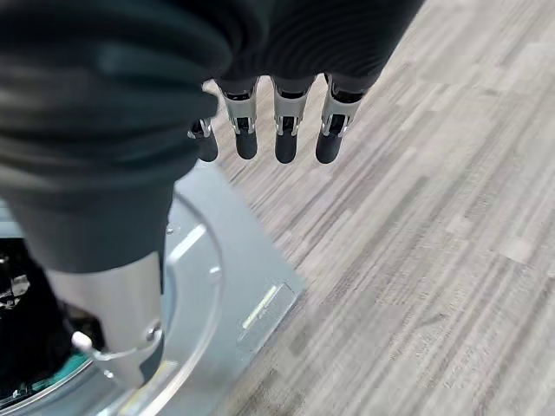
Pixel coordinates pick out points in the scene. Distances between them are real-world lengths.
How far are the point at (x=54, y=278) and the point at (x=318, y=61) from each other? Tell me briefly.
I get 8.8 cm.
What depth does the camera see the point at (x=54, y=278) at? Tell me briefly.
It's roughly 6.3 cm from the lens.
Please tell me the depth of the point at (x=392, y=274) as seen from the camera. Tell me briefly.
55.7 cm, roughly.
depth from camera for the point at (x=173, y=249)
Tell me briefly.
About 31.2 cm.
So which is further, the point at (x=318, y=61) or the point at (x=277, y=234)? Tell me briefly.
The point at (x=277, y=234) is deeper.
